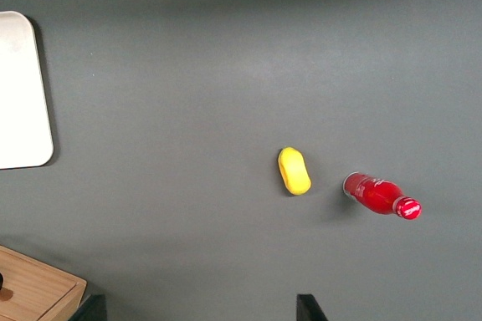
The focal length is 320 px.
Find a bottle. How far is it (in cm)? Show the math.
Pixel: (382, 196)
Edges: (377, 213), (387, 180)
Apparent span = √((387 - 377)² + (213 - 180)²) = 34 px
Physical span ≈ 5.1 cm
Depth = focal length × physical span / apparent span = 320 × 5.1 / 34 = 48.0 cm
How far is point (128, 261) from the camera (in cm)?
62.1
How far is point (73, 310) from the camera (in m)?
0.575
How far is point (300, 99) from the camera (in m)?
0.566
